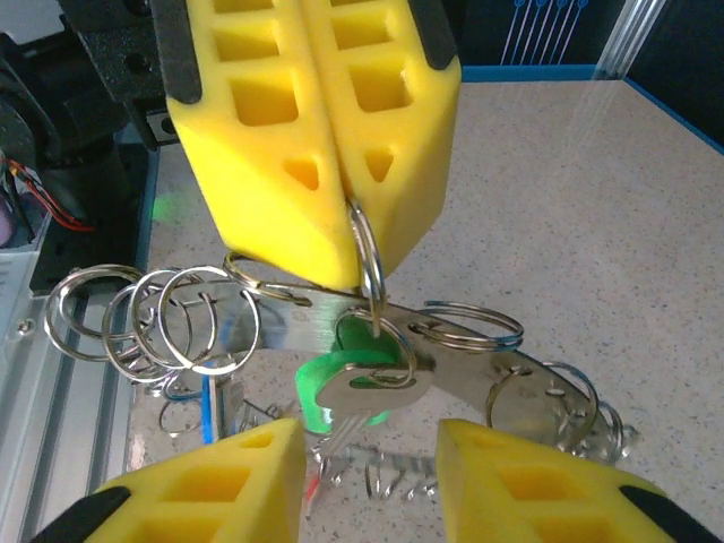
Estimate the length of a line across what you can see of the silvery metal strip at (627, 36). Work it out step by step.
Real size ≈ 5.2 cm
Edge pixels: (613, 29), (641, 44)
Apparent size = sqrt((641 - 613)^2 + (44 - 29)^2) = 32 px
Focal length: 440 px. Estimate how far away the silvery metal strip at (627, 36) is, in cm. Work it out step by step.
Distance = focal length * real size / apparent size = 440 * 5.2 / 32 = 71.5 cm
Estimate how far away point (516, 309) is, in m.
0.37
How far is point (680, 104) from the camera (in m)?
0.68
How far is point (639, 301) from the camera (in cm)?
38.9
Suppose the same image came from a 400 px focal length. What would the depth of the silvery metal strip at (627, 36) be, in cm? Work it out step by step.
Distance = focal length * real size / apparent size = 400 * 5.2 / 32 = 65.0 cm
